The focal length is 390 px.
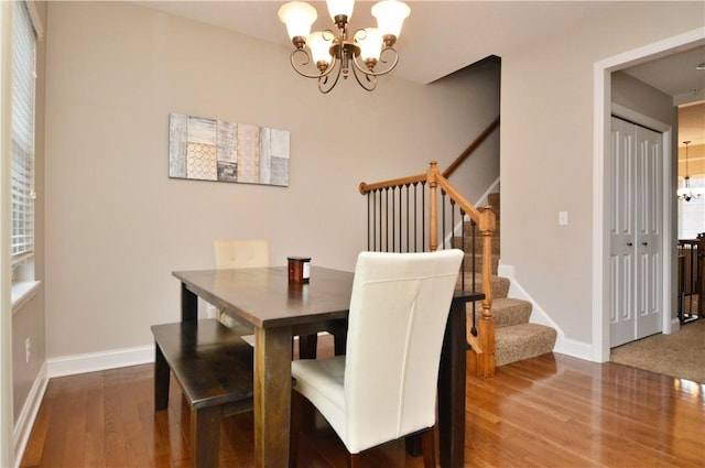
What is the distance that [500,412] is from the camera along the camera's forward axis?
211 centimetres

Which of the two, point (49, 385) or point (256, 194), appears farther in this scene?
point (256, 194)

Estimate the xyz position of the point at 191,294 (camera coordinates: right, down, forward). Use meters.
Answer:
(-0.99, 0.37, 2.41)

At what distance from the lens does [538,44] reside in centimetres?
346

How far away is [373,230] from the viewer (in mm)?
4020

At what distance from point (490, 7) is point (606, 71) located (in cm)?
103

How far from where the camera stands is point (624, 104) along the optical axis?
11.5 ft

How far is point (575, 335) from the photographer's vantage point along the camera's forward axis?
10.3 feet

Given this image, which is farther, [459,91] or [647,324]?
[459,91]

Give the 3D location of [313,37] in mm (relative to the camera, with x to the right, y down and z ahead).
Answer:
(-222, -1113, 2219)

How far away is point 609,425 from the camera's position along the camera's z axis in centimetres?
197

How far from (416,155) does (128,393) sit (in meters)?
3.45

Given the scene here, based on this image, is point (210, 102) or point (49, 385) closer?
point (49, 385)

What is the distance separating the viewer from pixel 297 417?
1.57 meters

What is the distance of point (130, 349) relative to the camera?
2852 mm

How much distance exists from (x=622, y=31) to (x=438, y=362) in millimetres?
3003

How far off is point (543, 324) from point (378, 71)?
114 inches

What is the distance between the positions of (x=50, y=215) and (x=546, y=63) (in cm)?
402

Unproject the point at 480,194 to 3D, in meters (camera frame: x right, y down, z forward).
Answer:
(1.66, -0.51, 5.05)

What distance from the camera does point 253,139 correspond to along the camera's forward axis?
130 inches

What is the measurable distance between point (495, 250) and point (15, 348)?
13.0 ft

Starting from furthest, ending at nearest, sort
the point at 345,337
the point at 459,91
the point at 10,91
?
the point at 459,91, the point at 345,337, the point at 10,91

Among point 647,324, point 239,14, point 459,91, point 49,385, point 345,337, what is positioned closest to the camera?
point 345,337
